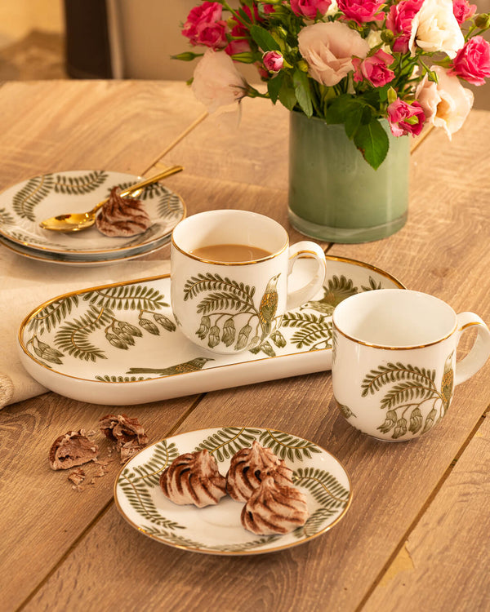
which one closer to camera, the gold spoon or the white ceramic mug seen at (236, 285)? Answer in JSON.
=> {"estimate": "white ceramic mug"}
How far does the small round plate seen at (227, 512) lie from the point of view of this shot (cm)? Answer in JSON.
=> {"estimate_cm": 87.2}
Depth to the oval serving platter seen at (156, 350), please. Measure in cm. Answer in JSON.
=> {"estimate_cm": 104.0}
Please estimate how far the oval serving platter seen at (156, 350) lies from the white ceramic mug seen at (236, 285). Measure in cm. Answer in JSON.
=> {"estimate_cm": 9.6}
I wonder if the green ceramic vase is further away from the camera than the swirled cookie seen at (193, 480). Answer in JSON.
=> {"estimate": true}
